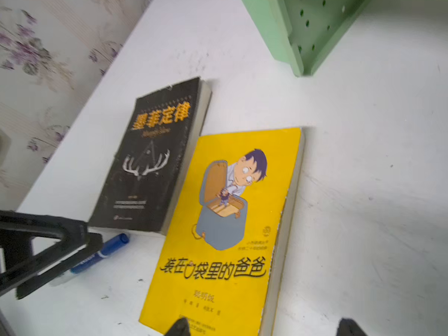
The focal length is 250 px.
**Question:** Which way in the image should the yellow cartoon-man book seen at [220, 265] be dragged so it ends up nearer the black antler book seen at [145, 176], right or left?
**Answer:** left

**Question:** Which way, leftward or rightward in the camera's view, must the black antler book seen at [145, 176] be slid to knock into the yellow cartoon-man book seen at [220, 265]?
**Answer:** rightward

